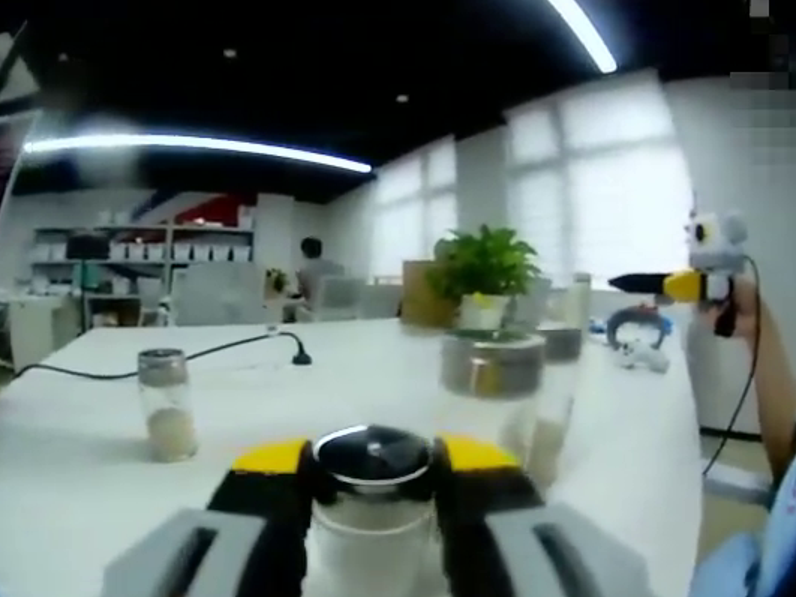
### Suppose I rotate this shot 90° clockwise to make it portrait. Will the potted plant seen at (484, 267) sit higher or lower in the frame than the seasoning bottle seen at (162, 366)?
lower

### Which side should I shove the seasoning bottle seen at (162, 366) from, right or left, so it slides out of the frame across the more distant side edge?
left

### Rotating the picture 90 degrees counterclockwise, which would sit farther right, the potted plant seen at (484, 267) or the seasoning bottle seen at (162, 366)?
the seasoning bottle

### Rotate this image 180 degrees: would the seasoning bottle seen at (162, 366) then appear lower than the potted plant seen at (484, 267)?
no

